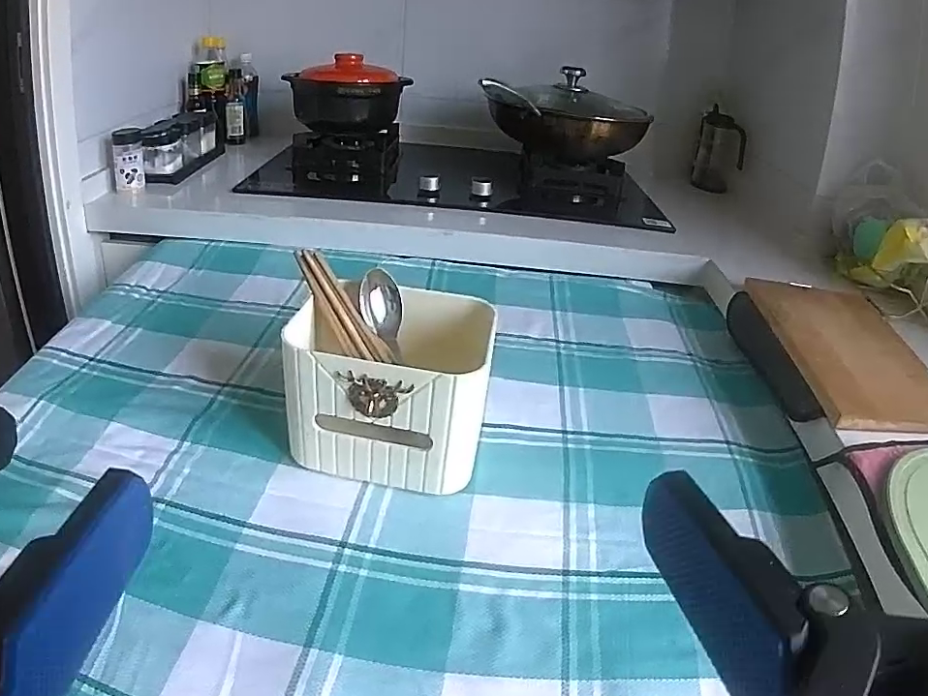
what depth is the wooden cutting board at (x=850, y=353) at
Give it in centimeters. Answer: about 53.9 cm
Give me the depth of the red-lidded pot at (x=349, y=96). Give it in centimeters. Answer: about 103.8 cm
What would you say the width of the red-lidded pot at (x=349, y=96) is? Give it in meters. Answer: about 0.202 m
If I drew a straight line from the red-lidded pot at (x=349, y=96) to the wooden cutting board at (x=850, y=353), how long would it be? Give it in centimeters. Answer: about 89.6 cm
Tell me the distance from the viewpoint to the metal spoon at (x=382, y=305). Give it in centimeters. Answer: about 53.3 cm
